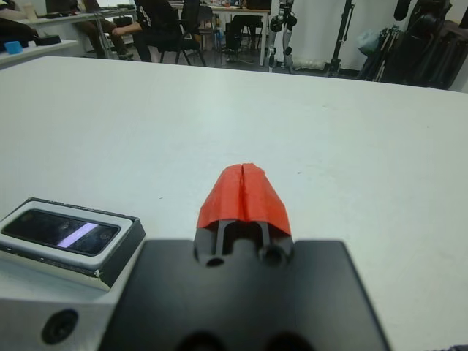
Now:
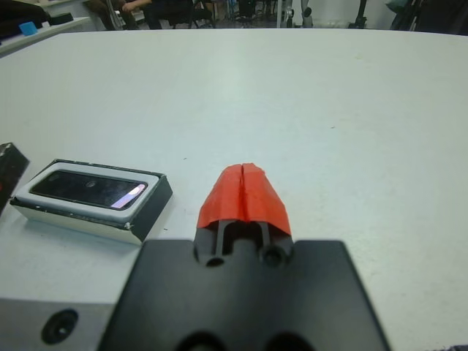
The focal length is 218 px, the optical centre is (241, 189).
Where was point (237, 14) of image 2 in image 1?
[224, 46]
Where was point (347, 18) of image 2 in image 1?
[324, 58]
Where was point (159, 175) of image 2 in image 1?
[133, 219]
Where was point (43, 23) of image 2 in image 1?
[29, 42]
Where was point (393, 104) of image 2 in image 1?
[352, 153]
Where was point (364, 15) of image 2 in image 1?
[338, 57]
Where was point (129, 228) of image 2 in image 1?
[98, 275]
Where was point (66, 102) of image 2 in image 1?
[46, 132]
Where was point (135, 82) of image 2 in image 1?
[118, 116]
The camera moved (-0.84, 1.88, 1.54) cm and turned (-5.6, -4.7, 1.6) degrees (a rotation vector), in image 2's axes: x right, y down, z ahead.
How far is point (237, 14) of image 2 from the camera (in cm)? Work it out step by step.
Same point in image 1: (224, 46)
Lens distortion: small
With the camera's turn undone = (224, 46) rotated by (5.6, 4.7, -1.6) degrees = (237, 14)
Shift in x = 237 - 237 = 0 px, too small to triangulate
Estimated depth ≈ 342.8 cm
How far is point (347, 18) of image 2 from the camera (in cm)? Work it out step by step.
Same point in image 1: (324, 58)
Lens distortion: small
With the camera's turn undone = (324, 58) rotated by (5.6, 4.7, -1.6) degrees = (347, 19)
Shift in y = 19 - 18 = 1 px, too small to triangulate
Estimated depth ≈ 243.6 cm
